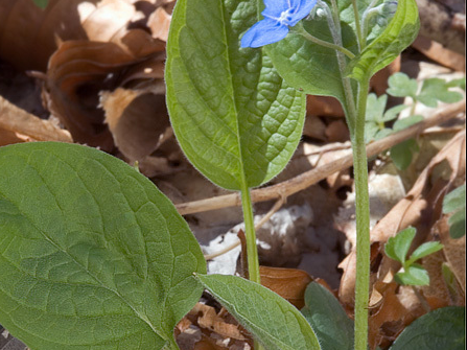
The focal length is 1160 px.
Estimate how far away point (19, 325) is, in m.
0.170
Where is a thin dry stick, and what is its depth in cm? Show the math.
Position in the image: (321, 169)
Edges: (185, 215), (463, 109)
Span in the image = √((463 - 185)² + (215 - 109)²) = 298 px
Real span ≈ 6.2 cm
Depth = focal length · real span / span in the image = 1160 · 6.2 / 298 = 24.1 cm
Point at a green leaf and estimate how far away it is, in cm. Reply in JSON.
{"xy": [227, 79], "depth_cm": 18.6}
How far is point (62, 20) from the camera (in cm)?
27.8
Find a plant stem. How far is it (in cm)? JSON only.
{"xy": [259, 348], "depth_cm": 18.9}
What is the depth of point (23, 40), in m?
0.282
